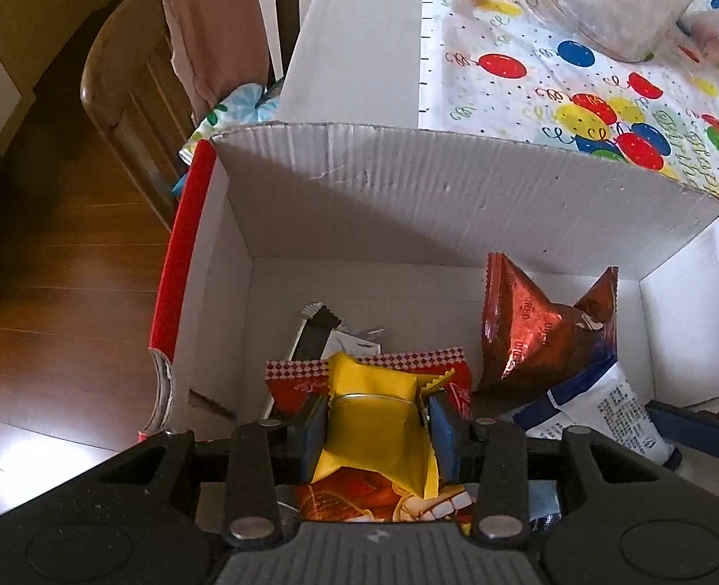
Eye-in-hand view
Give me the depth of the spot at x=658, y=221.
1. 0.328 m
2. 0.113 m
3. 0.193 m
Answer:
3.
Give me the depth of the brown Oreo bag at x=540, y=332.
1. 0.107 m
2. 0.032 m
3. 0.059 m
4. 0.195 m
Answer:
4.
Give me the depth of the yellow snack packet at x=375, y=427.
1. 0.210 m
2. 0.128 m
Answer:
2.
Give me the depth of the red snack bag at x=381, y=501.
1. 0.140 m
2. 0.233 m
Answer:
1.
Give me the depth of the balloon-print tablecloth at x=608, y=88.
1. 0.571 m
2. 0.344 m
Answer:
2.
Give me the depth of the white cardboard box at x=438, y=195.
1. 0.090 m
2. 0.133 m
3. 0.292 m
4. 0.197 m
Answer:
4.
